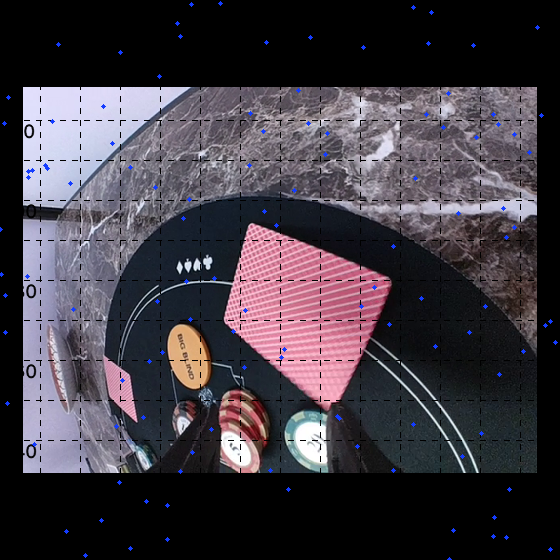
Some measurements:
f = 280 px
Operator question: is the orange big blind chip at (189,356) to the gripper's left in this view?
yes
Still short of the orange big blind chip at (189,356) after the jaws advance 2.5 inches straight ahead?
yes
